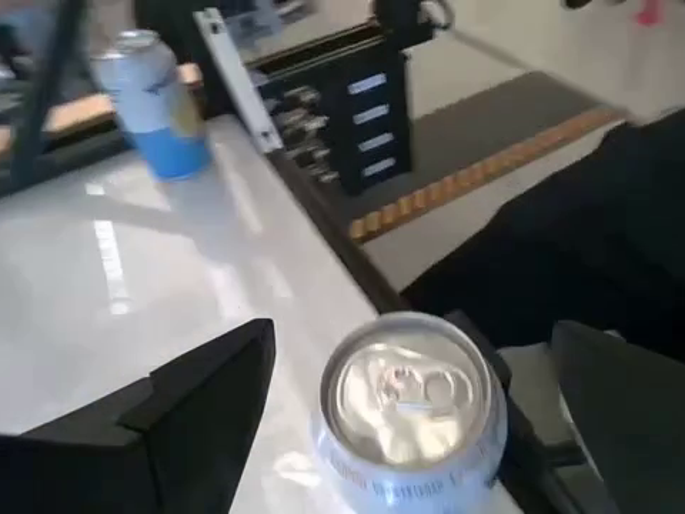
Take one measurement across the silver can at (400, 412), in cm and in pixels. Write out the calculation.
Actual size ≈ 5.6 cm
Edges: (321, 412), (507, 412)
Size in the image = 507 - 321 = 186 px
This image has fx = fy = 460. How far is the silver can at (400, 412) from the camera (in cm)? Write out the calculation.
Distance from the camera = focal length * actual size / size in the image = 460 * 5.6 / 186 = 13.8 cm
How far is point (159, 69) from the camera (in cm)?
38.5
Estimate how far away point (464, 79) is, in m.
2.065
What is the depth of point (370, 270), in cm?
34.2
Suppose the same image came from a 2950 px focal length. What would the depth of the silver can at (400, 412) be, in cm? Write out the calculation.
Distance from the camera = focal length * actual size / size in the image = 2950 * 5.6 / 186 = 88.8 cm
